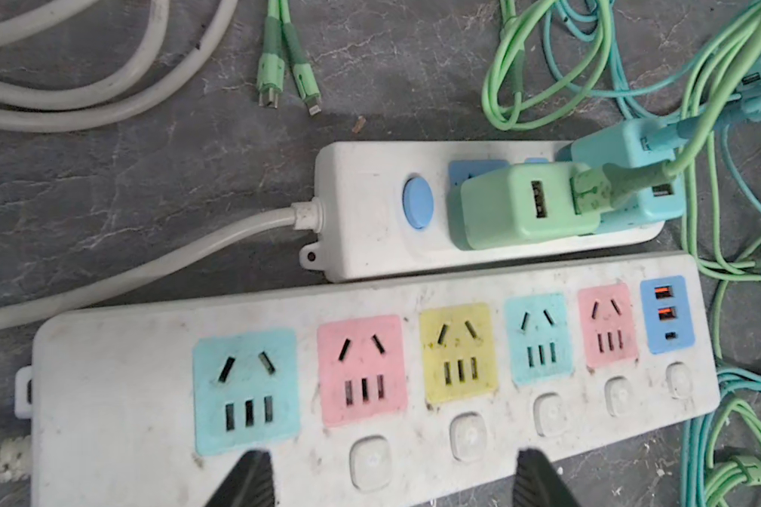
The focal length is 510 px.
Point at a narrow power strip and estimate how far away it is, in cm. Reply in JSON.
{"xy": [392, 385], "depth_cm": 18.8}
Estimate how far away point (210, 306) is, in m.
0.167
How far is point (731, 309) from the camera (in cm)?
31.9
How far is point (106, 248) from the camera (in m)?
0.184
